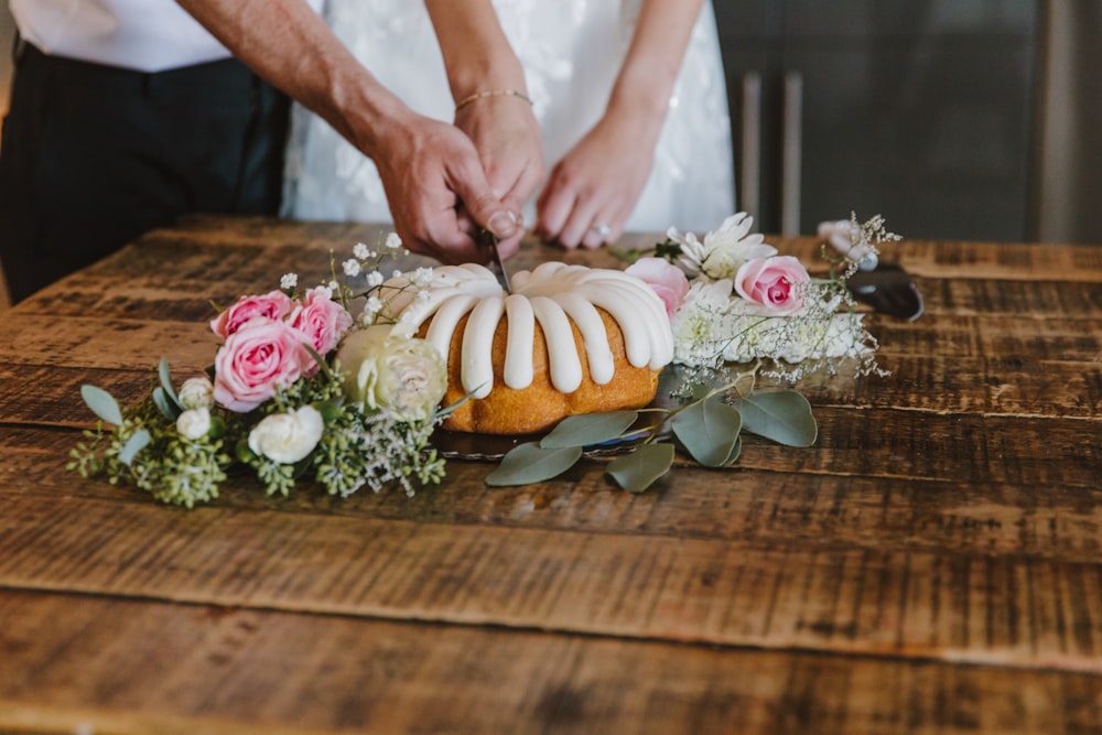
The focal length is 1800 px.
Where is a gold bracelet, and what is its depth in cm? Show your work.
Pixel: (492, 94)
Opposite edges: (455, 103), (527, 95)
Size in pixels = sqrt((527 - 455)^2 + (103 - 95)^2) = 72 px
Real size ≈ 7.3 cm
Distance from the camera = focal length * real size / size in pixels = 1800 * 7.3 / 72 = 182.5 cm
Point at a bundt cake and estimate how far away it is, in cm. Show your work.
Pixel: (537, 342)
Opposite edges: (387, 309), (671, 353)
Size in pixels = sqrt((671 - 387)^2 + (353 - 309)^2) = 287 px
Real size ≈ 20.5 cm
Distance from the camera = focal length * real size / size in pixels = 1800 * 20.5 / 287 = 128.6 cm
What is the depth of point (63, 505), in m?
1.192
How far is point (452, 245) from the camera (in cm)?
163.9
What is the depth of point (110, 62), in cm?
196.3
